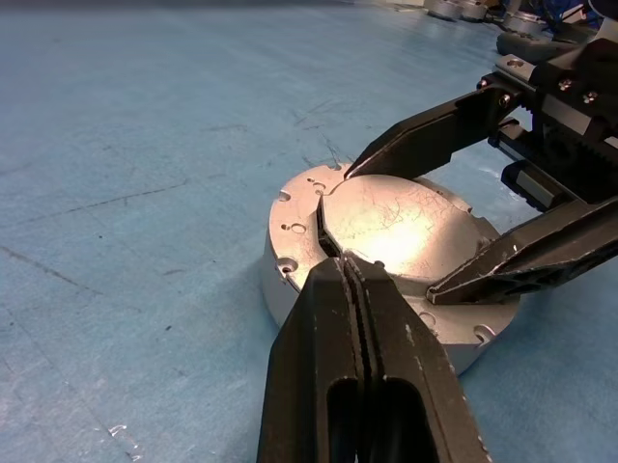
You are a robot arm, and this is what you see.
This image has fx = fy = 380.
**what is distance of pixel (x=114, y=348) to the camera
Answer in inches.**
5.1 inches

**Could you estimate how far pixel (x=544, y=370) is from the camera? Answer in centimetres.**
15.7 centimetres

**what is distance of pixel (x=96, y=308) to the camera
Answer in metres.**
0.141 metres

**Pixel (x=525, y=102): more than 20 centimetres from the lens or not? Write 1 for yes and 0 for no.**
0

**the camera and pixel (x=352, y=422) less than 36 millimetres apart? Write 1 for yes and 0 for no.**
0

